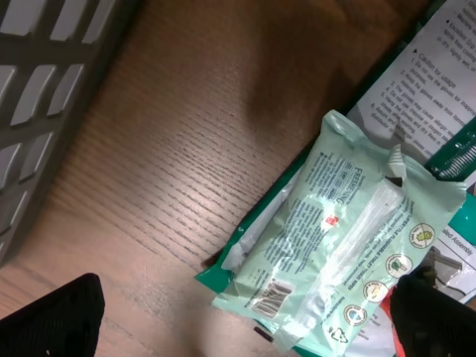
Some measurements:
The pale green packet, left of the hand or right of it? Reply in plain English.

For the pale green packet, it's right.

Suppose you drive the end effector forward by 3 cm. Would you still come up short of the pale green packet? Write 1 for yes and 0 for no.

1

